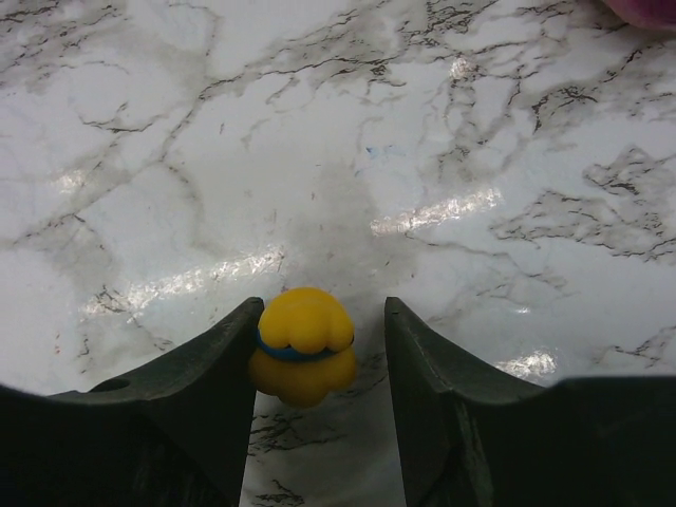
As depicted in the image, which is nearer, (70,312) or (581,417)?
(581,417)

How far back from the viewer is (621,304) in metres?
0.15

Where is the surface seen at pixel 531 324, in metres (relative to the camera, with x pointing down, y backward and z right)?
(0.025, -0.150, 0.070)

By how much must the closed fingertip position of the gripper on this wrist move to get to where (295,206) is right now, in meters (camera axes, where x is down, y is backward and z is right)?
(-0.038, -0.010, -0.011)

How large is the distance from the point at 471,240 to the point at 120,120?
0.15 metres

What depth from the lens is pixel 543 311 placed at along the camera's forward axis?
15.0cm

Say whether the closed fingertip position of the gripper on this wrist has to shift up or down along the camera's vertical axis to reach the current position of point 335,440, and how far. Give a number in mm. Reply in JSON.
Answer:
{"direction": "down", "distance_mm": 47}

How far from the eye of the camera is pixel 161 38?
0.556ft

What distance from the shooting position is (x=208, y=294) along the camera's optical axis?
0.516 ft

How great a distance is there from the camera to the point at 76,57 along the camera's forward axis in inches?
6.71

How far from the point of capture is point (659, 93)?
15.7 cm

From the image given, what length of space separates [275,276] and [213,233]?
29 millimetres

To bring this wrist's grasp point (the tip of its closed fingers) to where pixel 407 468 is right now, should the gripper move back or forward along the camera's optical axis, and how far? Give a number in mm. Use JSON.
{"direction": "back", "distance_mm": 45}

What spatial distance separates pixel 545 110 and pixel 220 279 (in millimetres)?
141

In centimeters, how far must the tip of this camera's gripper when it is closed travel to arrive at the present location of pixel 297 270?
1.9

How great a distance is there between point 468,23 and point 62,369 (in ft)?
0.68

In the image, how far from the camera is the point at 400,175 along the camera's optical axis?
15.8cm

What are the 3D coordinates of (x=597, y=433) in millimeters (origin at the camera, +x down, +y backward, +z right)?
(14, -33, 21)

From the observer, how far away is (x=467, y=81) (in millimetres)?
161

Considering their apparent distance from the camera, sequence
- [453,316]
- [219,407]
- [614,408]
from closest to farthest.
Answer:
[614,408] → [219,407] → [453,316]

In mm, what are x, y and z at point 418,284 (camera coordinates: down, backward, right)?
(11, -154, 29)

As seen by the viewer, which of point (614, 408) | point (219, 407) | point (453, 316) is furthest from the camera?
point (453, 316)

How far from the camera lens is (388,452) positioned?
148 mm

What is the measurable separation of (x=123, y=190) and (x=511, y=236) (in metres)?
0.15

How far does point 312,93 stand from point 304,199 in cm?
4.3

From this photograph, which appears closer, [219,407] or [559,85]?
[219,407]

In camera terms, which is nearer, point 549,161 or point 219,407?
point 219,407
